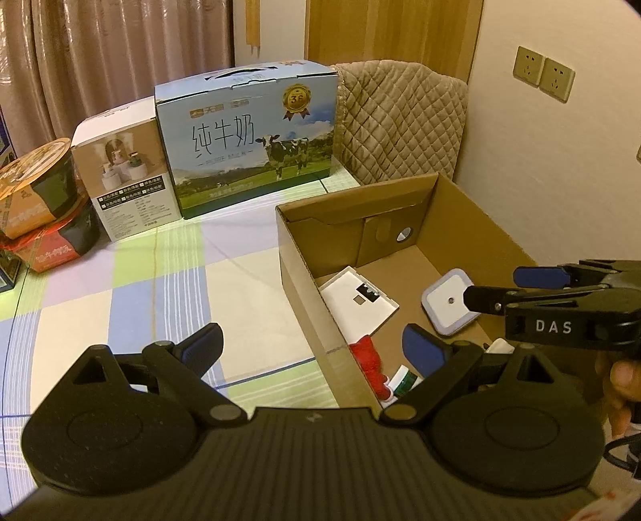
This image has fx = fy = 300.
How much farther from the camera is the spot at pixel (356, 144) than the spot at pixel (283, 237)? Roughly 32.9 centimeters.
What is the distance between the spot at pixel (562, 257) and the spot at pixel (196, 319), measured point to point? Roughly 81.4 centimeters.
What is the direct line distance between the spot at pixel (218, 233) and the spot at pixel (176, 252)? Roughly 7.1 centimeters.
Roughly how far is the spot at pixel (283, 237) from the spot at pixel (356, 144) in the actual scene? Roughly 41.4 centimeters.
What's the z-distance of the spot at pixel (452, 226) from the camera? Roughly 34.5 centimeters.
